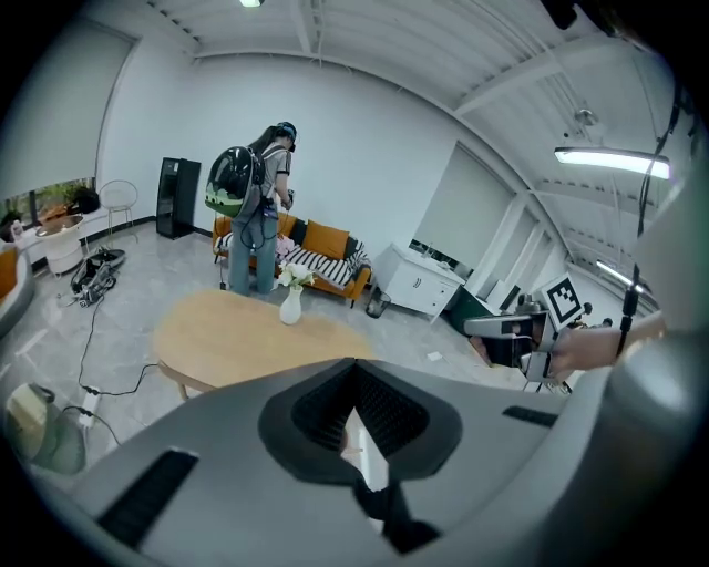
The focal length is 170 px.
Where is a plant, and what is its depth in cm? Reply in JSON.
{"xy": [294, 275], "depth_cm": 65.0}
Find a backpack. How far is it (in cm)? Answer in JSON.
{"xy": [237, 174], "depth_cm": 76.1}
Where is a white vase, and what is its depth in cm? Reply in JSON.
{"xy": [291, 311], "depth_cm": 75.1}
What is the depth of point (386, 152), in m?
1.72
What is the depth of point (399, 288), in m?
2.03
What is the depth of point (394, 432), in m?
0.07
